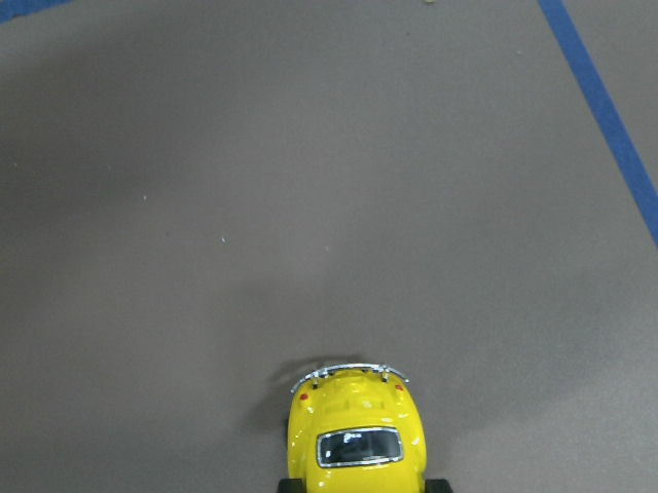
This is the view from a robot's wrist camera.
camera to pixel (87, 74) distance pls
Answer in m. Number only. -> 0.197
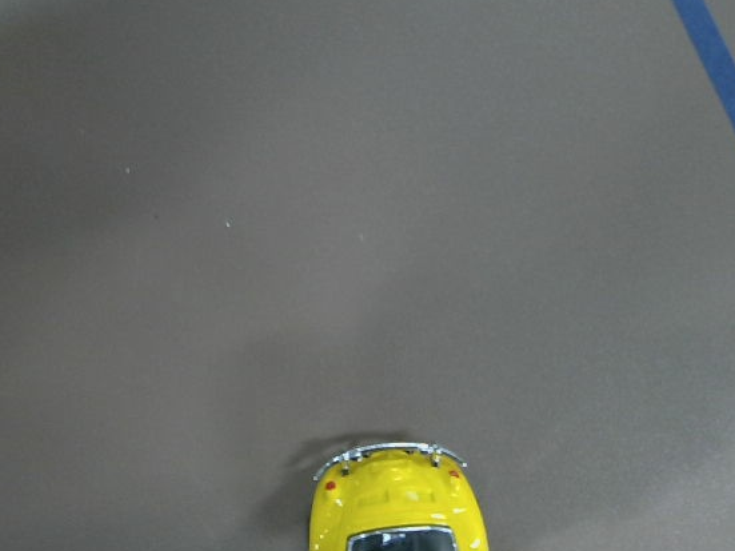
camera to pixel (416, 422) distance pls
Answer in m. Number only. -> 0.181
